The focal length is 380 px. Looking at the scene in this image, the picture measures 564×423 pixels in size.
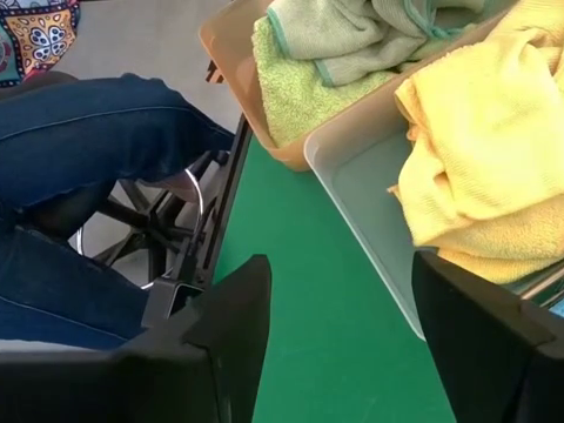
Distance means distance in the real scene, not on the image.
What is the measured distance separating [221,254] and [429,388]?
0.726 ft

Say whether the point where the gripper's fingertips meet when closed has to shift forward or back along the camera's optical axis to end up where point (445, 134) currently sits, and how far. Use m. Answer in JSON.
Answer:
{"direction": "forward", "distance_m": 0.149}

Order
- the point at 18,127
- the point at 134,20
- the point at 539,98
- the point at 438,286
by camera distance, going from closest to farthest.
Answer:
the point at 438,286 → the point at 539,98 → the point at 18,127 → the point at 134,20

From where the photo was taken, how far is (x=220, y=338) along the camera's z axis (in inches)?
2.47

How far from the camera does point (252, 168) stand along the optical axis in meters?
0.41

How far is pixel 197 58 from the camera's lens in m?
1.64

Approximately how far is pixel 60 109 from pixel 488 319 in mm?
758

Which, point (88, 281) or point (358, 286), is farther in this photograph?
point (88, 281)

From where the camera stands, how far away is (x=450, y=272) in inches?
3.43

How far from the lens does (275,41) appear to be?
0.33 metres

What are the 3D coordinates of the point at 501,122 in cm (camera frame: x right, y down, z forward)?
(14.0, -5.7, 23.4)

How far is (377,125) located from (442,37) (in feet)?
0.29

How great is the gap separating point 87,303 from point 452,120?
711 millimetres

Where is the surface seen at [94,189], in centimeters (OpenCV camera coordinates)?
(-35.4, -4.1, 74.0)

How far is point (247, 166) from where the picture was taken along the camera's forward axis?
1.347 feet

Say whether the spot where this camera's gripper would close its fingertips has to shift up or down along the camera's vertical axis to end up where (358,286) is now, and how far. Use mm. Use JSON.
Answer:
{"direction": "down", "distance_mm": 47}

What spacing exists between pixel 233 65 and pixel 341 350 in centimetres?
27.8

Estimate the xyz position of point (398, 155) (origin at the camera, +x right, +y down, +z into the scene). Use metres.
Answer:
(0.109, -0.052, 0.350)

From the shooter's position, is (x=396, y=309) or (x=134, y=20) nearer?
(x=396, y=309)

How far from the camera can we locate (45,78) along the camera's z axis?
83.9cm

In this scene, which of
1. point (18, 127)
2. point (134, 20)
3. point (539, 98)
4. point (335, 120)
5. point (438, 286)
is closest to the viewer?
point (438, 286)

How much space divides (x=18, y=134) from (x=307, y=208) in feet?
1.84

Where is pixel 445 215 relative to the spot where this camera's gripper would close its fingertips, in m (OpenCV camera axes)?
(0.096, -0.016, 0.147)

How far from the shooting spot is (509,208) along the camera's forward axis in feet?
0.74

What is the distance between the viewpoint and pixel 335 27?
327 mm

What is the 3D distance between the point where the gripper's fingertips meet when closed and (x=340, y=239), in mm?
247

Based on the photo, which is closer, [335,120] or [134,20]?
[335,120]
